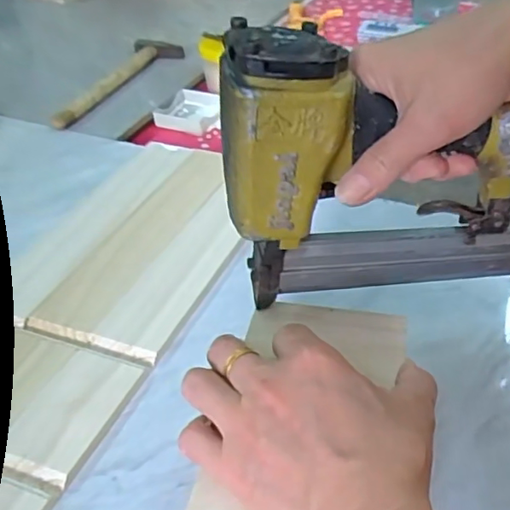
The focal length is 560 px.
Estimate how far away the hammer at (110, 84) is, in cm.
74.9
